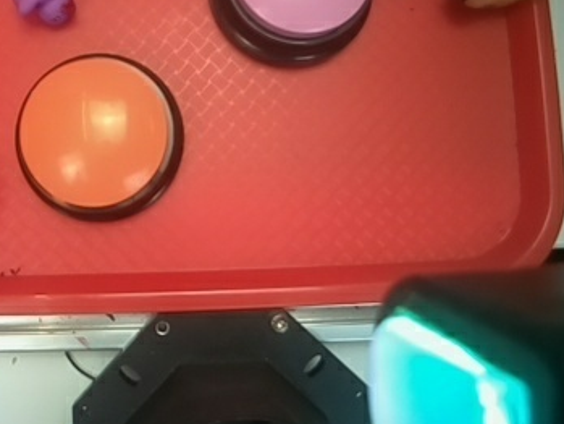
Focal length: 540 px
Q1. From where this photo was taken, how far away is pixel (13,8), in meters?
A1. 0.261 m

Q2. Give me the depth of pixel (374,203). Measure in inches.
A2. 11.9 in

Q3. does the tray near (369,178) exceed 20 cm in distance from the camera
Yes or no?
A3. yes

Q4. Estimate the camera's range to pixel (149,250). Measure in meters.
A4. 0.278 m

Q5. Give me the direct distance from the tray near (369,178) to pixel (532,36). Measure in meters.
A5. 0.119 m

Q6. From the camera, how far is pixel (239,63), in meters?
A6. 0.285 m

